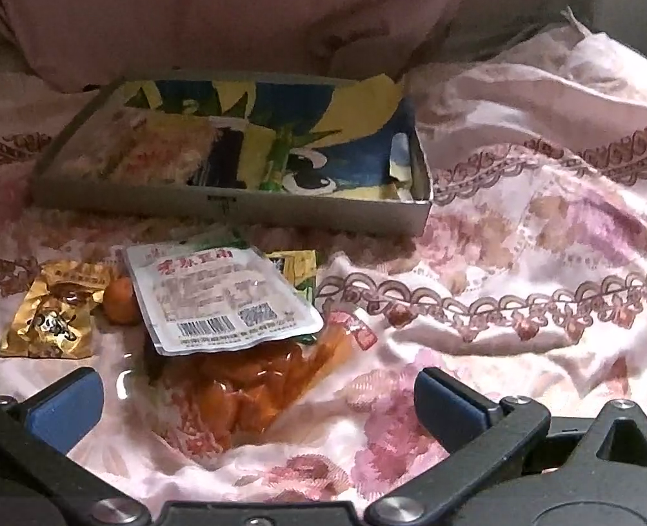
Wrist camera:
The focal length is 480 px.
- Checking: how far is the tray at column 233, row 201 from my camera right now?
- 14.7 in
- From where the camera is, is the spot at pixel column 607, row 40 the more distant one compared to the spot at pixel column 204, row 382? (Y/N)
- Y
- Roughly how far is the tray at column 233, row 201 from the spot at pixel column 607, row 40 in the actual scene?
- 22.3 in
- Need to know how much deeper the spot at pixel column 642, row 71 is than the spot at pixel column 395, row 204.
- 4.0 in
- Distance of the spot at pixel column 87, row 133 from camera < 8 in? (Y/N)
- N
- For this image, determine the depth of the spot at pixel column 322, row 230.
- 15.6 in
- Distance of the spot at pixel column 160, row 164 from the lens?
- 15.5 in
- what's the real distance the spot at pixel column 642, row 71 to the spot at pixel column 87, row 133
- 25.8 in
